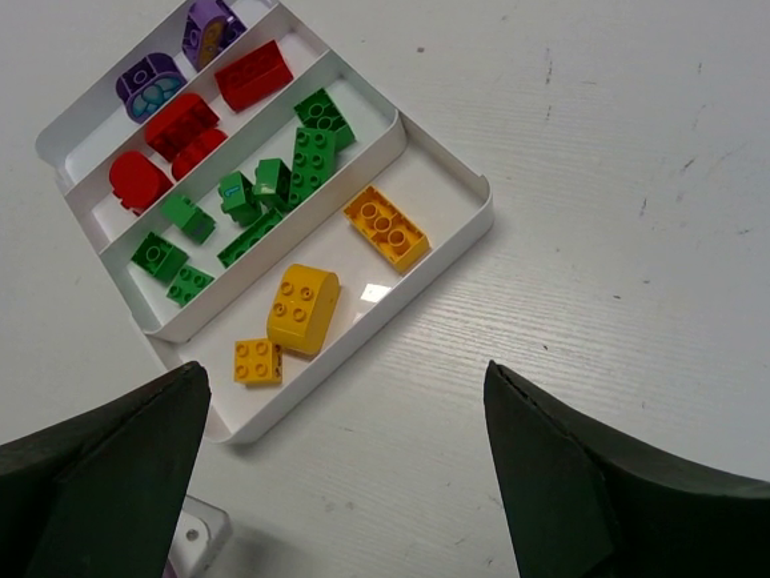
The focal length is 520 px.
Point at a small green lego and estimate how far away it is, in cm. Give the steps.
Location: (159, 256)
Opposite edges: (142, 244), (178, 271)
Size in pixels = sqrt((178 - 142)^2 + (271 - 244)^2) = 45 px
Physical size: about 4.0 cm
Depth = focal length * physical size / size in pixels = 520 * 4.0 / 45 = 46.2 cm
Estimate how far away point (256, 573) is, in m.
0.374
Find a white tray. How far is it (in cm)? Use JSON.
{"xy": [396, 156], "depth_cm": 42.1}
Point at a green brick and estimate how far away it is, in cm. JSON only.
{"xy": [319, 112], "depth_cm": 43.8}
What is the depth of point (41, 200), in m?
0.525
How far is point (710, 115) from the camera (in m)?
0.370
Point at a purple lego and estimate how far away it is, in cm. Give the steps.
Location: (152, 81)
Opposite edges: (126, 103), (175, 64)
Size in pixels = sqrt((175 - 126)^2 + (103 - 64)^2) = 63 px
Physical size: about 5.8 cm
Depth = focal length * physical size / size in pixels = 520 * 5.8 / 63 = 47.9 cm
